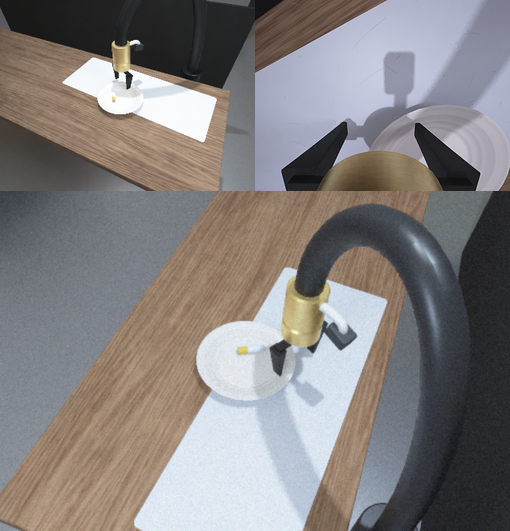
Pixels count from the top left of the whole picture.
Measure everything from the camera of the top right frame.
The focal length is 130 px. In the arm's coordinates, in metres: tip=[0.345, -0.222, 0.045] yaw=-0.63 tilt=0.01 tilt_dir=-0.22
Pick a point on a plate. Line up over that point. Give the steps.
Plate: pixel (458, 136)
Going straight down, the gripper lands at: (380, 123)
Error right in the picture ~ 0.099 m
Error up in the picture ~ -0.014 m
Picture right, in the arm's axes = (cos(yaw), sin(yaw)) = (cos(-0.63), sin(-0.63)) = (0.808, -0.589)
Picture up, in the arm's axes = (-sin(yaw), cos(yaw)) = (0.589, 0.808)
Move = error right * picture right + error up * picture up = 0.099 * (0.808, -0.589) + (-0.014) * (0.589, 0.808) = (0.072, -0.070) m
Goal = tip + move = (0.345, -0.222) + (0.072, -0.070) = (0.417, -0.292) m
Length of the move = sqrt(0.072**2 + (-0.070)**2) = 0.100 m
Already lined up (within 0.02 m)? 0.100 >= 0.02, so no
